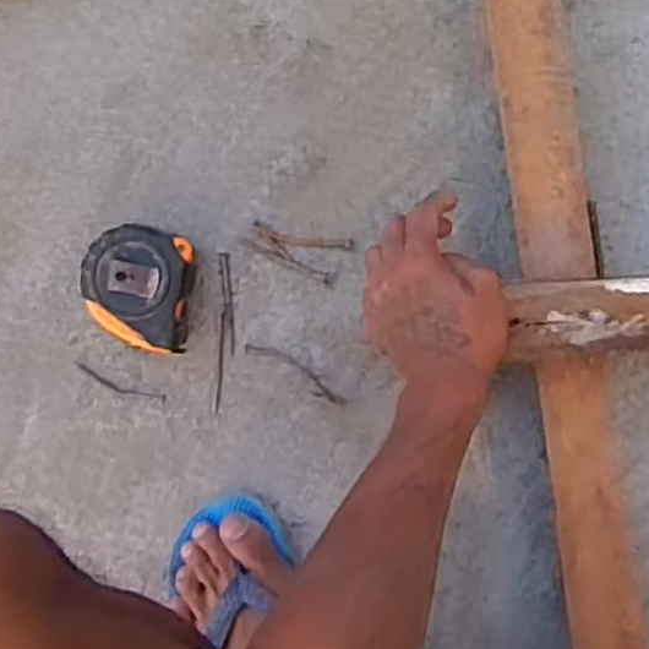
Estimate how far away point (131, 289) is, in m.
0.576
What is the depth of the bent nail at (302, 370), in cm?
60.3
